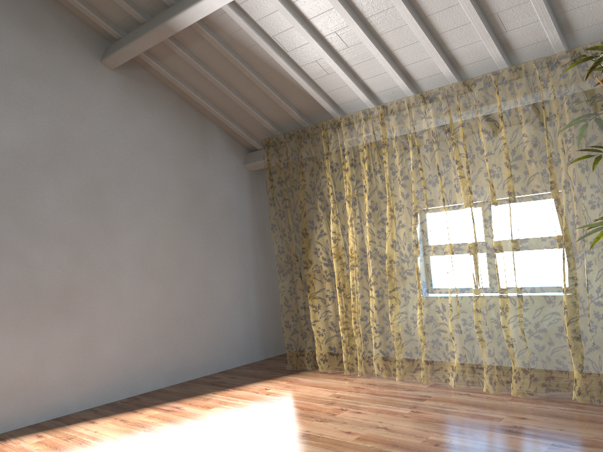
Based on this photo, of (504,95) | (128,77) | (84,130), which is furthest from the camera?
(504,95)

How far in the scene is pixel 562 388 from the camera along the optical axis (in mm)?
10194

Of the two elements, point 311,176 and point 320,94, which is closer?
point 320,94

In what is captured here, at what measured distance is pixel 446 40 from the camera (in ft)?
13.8

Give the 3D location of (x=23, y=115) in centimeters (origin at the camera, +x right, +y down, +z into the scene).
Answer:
(-239, -95, 450)

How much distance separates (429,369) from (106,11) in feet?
33.9

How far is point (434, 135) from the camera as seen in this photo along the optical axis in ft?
42.2

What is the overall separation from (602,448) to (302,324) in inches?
527

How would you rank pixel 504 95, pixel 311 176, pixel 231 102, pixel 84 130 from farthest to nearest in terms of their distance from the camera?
1. pixel 311 176
2. pixel 504 95
3. pixel 231 102
4. pixel 84 130

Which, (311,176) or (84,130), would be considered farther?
(311,176)

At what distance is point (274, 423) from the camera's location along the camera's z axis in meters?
3.84

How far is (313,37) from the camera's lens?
442cm

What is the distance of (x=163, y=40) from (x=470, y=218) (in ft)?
53.4

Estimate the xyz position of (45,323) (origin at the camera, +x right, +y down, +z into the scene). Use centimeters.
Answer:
(-219, 83, 447)

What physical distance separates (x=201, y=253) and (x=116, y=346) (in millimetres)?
1348

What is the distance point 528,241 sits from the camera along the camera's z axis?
1144cm

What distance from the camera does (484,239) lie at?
12247 mm

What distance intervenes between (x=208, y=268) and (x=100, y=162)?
1.62 meters

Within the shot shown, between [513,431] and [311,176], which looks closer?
[513,431]

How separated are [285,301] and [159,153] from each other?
11475 mm

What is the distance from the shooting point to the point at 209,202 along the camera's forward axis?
5.94 meters

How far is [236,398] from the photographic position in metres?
4.62

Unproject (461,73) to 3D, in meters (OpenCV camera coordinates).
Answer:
(1.38, -1.32, 4.50)
